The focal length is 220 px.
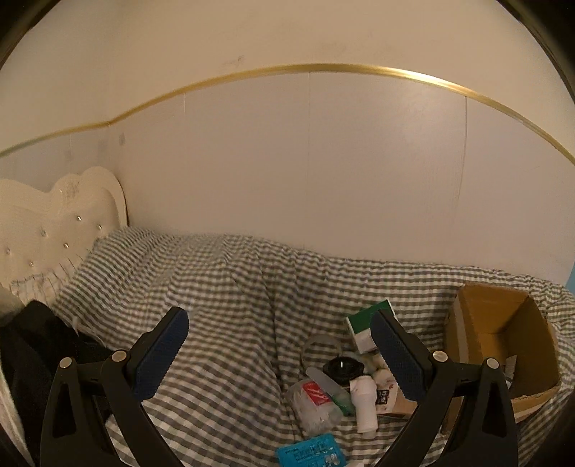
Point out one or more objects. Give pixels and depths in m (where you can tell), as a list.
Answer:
- white bottle [365,404]: 0.239 m
- white tufted headboard [54,223]
- checked bedspread [223,287]: 0.423 m
- green-and-white carton [360,324]: 0.336 m
- red label [314,399]: 0.251 m
- cardboard box [503,345]

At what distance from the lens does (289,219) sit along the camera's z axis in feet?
1.746

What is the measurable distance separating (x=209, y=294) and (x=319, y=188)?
0.327 metres

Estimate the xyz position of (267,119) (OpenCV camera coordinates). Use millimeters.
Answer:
(-28, -284, 443)

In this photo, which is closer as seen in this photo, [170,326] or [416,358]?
[416,358]

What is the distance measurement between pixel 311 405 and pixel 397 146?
0.491 metres

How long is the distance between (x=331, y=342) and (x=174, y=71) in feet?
2.614

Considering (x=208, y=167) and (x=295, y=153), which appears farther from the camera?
(x=208, y=167)

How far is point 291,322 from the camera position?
401 mm

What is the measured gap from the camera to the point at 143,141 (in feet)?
1.891

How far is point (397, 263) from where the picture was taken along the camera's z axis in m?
0.444

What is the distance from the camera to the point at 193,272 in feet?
1.491

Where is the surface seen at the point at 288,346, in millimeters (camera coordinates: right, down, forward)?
(14, 181, 364)

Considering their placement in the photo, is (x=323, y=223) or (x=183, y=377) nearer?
(x=183, y=377)

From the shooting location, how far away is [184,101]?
47.6cm

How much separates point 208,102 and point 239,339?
0.546 m

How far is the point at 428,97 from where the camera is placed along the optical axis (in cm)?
30.5

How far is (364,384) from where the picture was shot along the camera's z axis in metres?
0.264
